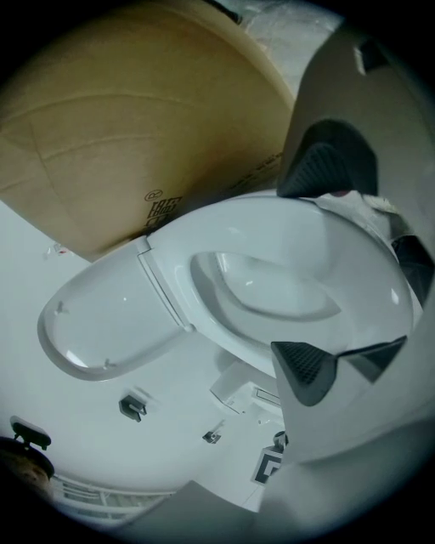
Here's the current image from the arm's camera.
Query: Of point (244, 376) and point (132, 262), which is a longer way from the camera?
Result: point (244, 376)
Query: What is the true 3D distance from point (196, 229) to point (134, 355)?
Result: 50.0 centimeters
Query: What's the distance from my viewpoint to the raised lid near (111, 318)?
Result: 33.4 centimeters
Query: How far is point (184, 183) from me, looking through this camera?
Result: 20.4 centimeters
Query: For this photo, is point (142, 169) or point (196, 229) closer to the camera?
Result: point (142, 169)
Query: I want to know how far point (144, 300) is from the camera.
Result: 38.8 centimeters
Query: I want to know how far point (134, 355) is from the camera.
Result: 37.4 centimeters
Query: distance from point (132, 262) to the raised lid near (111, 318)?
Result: 19.8 centimeters
